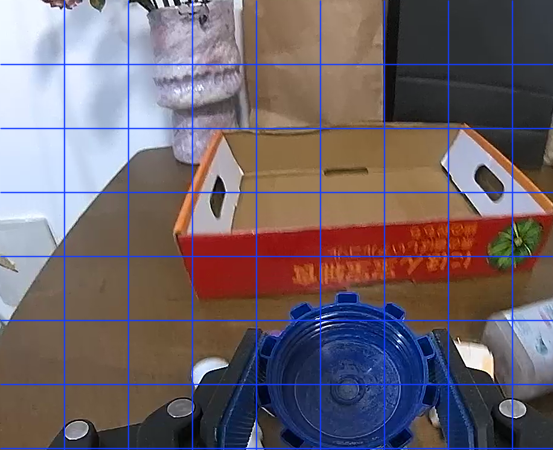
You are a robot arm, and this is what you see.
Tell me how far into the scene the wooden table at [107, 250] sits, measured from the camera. ~39.5 centimetres
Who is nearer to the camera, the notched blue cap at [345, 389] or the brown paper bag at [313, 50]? the notched blue cap
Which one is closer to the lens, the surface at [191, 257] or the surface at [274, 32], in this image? the surface at [191, 257]
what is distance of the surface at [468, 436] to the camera ~6.0 centimetres
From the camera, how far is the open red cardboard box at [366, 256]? ~28.4 centimetres
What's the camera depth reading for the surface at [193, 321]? ~29.8 centimetres
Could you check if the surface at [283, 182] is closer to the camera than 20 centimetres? no
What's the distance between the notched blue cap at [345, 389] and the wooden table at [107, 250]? ~36.2 centimetres
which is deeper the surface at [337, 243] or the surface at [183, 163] the surface at [183, 163]
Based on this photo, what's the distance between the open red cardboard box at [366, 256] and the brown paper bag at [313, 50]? ~33.6 centimetres
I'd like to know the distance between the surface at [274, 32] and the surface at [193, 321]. ~40.6 centimetres
